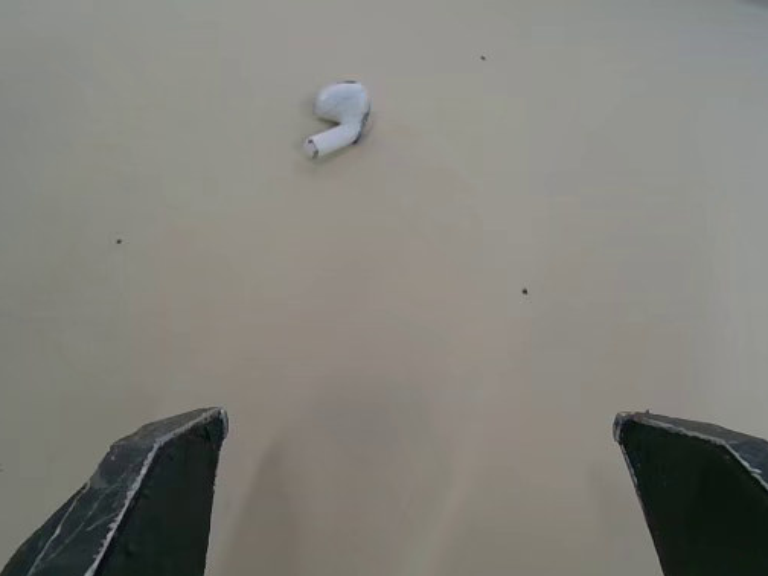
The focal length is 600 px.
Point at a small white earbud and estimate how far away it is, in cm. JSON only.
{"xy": [339, 115], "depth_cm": 17.7}
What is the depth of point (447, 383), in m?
0.137
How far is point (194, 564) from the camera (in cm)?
8.4
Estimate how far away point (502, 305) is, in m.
0.151
